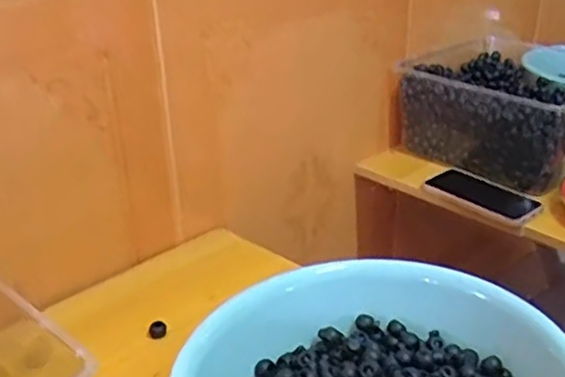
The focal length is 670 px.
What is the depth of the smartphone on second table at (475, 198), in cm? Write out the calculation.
Endpoints: (430, 177), (531, 218)
Actual size ≈ 15.3 cm
Apparent size = √((531 − 430)² + (218 − 177)²) = 109 px
Depth = focal length × actual size ÷ apparent size = 670 × 15.3 ÷ 109 = 94.0 cm
